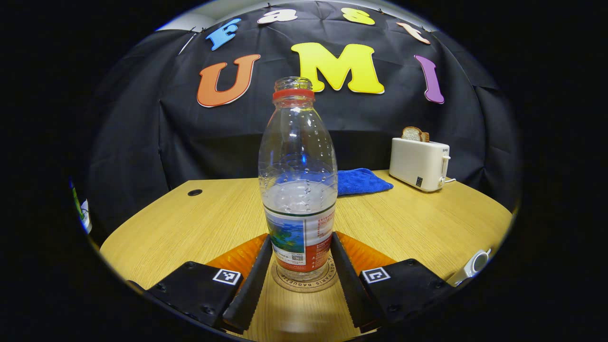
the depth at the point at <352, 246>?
Roughly 4.2 inches.
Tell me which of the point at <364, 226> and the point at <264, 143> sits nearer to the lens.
The point at <264, 143>.
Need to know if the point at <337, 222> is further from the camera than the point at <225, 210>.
No.
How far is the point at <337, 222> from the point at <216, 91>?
Roughly 25.3 inches.
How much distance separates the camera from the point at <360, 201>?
Roughly 12.7 inches.
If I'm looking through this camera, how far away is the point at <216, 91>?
Roughly 17.3 inches.
